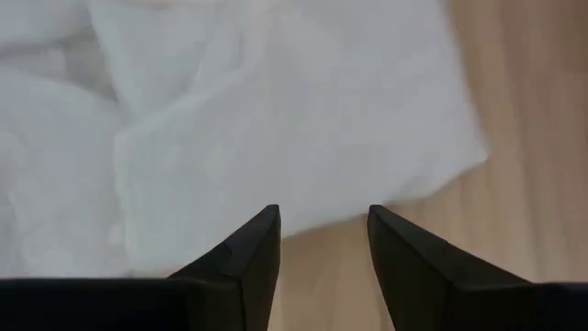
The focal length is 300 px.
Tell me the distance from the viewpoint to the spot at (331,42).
about 25.2 cm
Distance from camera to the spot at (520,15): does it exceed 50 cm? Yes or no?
no
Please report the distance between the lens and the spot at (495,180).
about 23.7 cm
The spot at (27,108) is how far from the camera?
about 21.5 cm
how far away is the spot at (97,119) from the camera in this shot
about 22.5 cm
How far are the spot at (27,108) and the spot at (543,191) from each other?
about 40.1 cm
